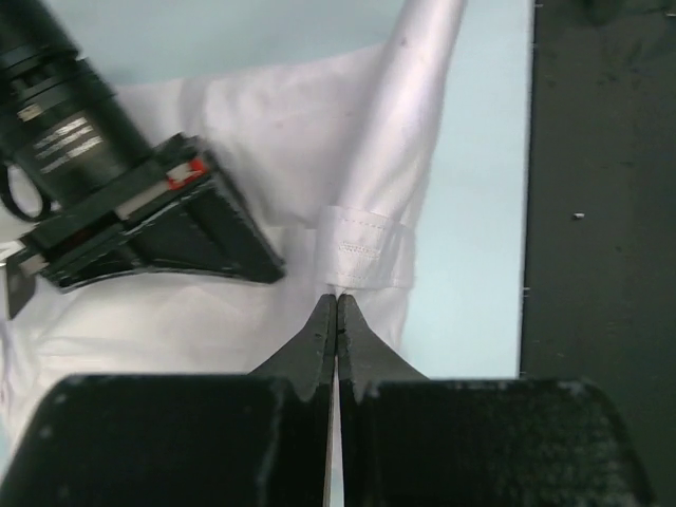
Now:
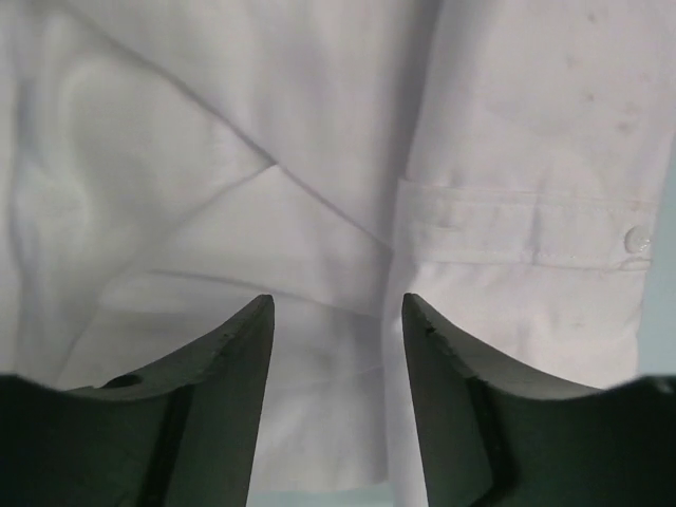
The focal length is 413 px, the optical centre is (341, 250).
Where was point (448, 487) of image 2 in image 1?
on the gripper
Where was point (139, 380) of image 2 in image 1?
on the gripper
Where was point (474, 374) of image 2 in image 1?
on the gripper
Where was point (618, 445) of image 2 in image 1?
on the gripper
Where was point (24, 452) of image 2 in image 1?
on the gripper
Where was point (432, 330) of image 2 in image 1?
on the gripper
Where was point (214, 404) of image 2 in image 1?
on the gripper
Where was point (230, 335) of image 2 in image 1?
on the gripper
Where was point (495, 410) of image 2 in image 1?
on the gripper
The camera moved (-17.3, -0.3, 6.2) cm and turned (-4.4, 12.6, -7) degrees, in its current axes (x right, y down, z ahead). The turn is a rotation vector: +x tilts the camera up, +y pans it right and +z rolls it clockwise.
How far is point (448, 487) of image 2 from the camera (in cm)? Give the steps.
Match in image 1: it moves with the camera, so can't triangulate
Depth by eye: about 9.0 cm
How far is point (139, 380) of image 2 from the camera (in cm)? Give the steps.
Match in image 1: it moves with the camera, so can't triangulate
Depth by eye: about 7.4 cm
